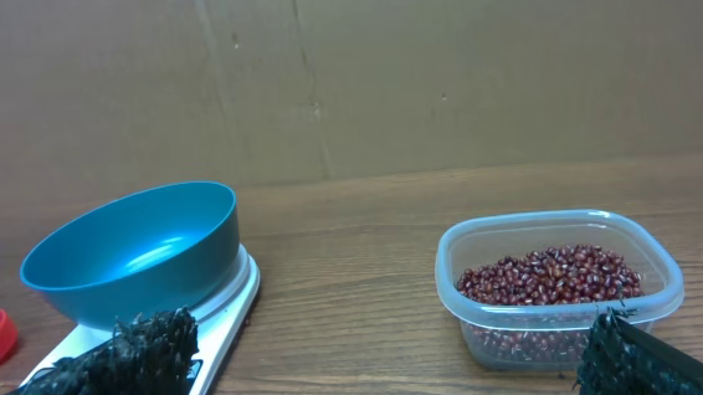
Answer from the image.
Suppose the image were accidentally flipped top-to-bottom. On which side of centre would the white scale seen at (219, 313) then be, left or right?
left
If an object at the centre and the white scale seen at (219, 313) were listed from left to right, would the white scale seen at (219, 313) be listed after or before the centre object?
before
